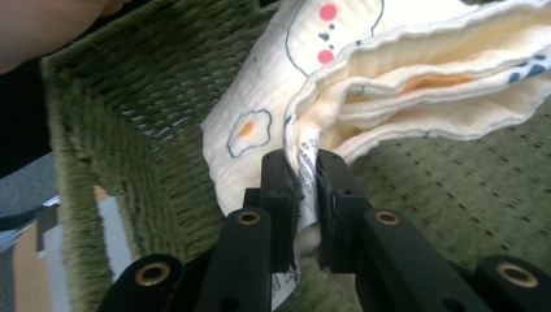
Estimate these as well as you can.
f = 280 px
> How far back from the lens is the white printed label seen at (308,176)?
0.090 m.
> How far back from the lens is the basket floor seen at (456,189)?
0.200 m.
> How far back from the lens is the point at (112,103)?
0.221 m.
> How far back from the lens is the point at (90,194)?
0.134 m.
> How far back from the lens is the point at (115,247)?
0.232 m.
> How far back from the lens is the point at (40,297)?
0.234 m.
